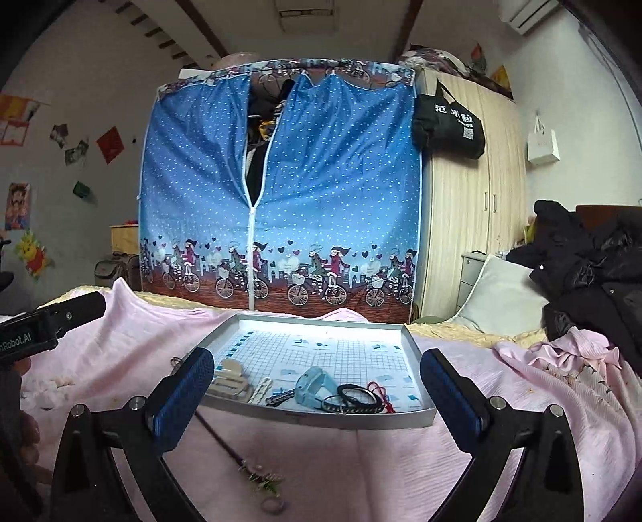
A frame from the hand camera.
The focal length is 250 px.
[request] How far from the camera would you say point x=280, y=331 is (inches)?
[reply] 19.3
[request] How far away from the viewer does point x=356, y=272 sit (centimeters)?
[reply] 108.5
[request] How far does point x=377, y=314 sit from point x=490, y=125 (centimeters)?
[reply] 126.8
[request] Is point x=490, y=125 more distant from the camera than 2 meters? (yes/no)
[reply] no
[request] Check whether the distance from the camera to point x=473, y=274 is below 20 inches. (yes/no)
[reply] no
